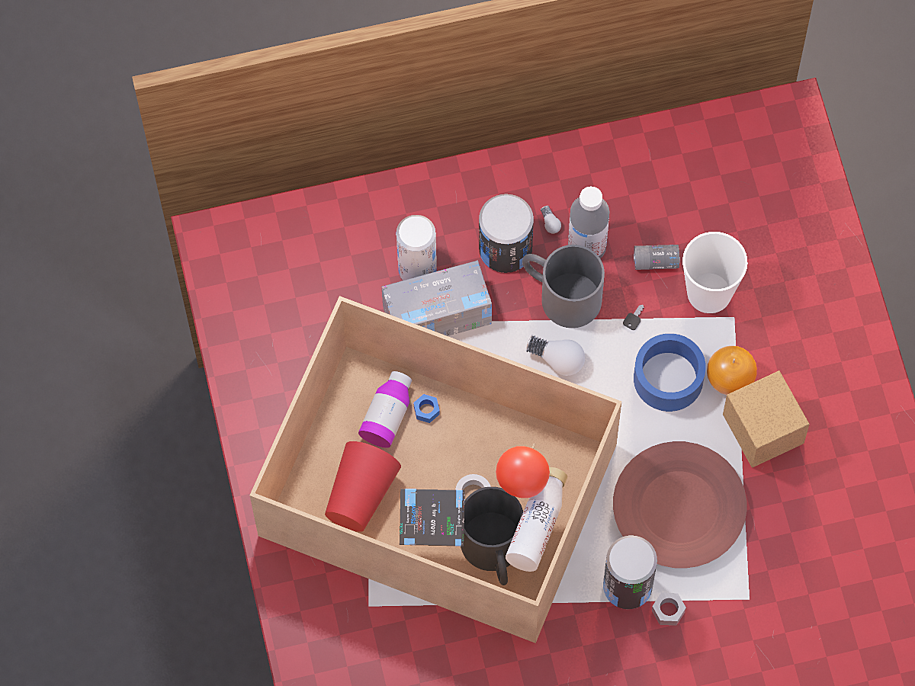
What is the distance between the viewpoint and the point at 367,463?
13.740 ft

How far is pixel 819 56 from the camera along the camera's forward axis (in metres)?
5.37

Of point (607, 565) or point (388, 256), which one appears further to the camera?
point (388, 256)

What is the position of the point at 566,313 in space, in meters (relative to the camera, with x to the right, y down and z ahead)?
(0.149, -0.040, 4.296)

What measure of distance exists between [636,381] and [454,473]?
278 mm

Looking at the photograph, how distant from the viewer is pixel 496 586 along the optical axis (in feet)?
13.23

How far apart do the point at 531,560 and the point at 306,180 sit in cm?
80.0

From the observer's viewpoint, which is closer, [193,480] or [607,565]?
[607,565]

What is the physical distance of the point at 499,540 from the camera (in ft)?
13.86

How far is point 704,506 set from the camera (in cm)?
424.4

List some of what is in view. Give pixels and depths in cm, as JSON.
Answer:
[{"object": "bulb", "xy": [550, 220], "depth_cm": 437.9}, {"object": "cup", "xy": [360, 485], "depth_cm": 418.1}]

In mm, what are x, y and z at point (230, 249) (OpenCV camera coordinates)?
(-315, -130, 4390)

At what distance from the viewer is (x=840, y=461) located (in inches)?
168.13

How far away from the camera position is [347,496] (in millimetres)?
4178

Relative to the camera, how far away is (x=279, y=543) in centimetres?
423.0

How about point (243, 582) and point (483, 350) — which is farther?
point (243, 582)

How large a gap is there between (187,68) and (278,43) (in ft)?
3.87

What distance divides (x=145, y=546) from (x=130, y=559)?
0.03 meters
